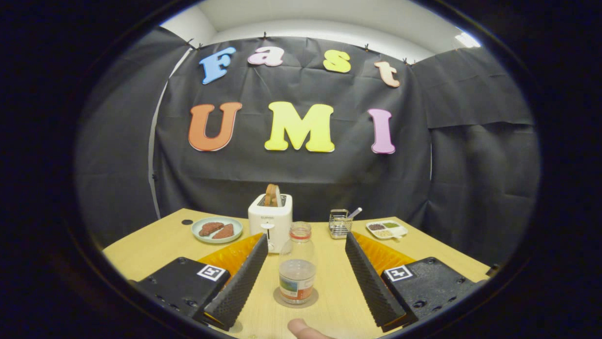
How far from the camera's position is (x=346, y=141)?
0.774 m

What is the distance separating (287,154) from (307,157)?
0.309 ft

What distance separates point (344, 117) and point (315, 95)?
0.703 ft

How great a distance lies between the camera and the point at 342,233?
501mm

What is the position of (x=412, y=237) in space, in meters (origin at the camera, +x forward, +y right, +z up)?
(0.456, 0.431, -0.299)

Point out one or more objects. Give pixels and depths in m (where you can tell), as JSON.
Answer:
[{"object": "divided white dish", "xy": [386, 229], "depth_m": 0.514}, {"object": "round brown coaster", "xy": [296, 305]}, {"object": "wooden table", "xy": [151, 250]}, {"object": "pale plate", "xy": [217, 229], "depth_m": 0.502}, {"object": "clear glass bottle", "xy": [297, 265]}, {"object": "white toaster", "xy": [270, 219], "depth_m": 0.397}]

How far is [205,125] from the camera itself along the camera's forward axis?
73.6 centimetres

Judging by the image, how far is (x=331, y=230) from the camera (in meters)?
0.519

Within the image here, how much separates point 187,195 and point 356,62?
56.83 inches

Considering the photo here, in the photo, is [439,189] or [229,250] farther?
[439,189]

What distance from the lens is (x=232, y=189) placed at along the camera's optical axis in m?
0.734

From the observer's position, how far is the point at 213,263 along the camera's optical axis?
8.1 centimetres

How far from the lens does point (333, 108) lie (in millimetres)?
792

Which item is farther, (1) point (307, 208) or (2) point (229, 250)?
(1) point (307, 208)

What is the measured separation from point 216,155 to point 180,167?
25.9 cm

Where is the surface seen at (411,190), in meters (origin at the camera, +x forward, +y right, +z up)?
(0.801, 0.672, -0.141)

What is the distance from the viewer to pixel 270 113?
0.763 metres
